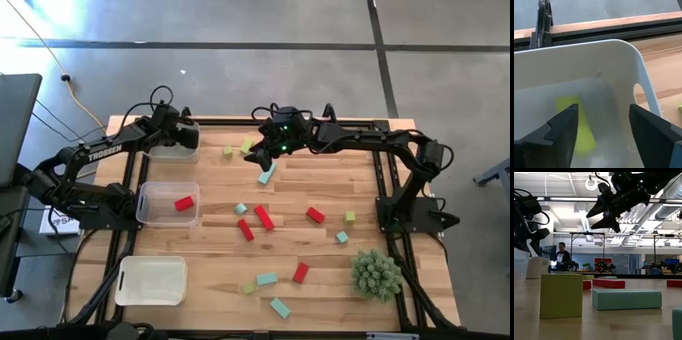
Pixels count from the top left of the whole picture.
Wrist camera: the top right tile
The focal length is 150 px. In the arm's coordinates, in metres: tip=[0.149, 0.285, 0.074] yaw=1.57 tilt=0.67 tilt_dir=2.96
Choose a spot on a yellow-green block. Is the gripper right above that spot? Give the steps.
Yellow-green block: pixel (581, 127)
Where the gripper would land: (591, 121)
Gap right in the picture ≈ -0.013 m
Gap up in the picture ≈ -0.008 m
Picture right, in the arm's axes = (cos(yaw), sin(yaw)) = (cos(1.57), sin(1.57)) = (0.001, 1.000)
Picture up, in the arm's axes = (-sin(yaw), cos(yaw)) = (-1.000, 0.001)
Move = gap right · picture right + gap up · picture up = -0.013 · (0.001, 1.000) + (-0.008) · (-1.000, 0.001) = (0.008, -0.013) m
New position = tip + move = (0.149, 0.285) + (0.008, -0.013) = (0.157, 0.272) m
Length of the move = √(0.008² + (-0.013)²) = 0.015 m
Lined up (within 0.02 m)? 0.015 < 0.02, so yes
